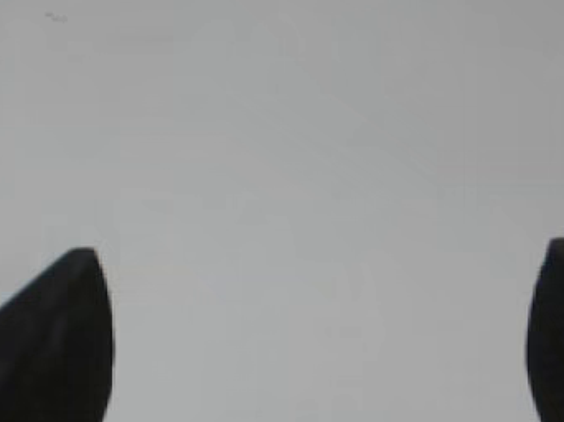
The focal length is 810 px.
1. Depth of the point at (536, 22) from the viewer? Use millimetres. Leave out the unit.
440
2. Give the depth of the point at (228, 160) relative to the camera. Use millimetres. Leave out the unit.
384
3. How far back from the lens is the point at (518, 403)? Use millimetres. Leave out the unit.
325
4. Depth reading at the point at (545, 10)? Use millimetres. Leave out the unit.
445
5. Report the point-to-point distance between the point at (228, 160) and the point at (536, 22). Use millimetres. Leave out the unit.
195
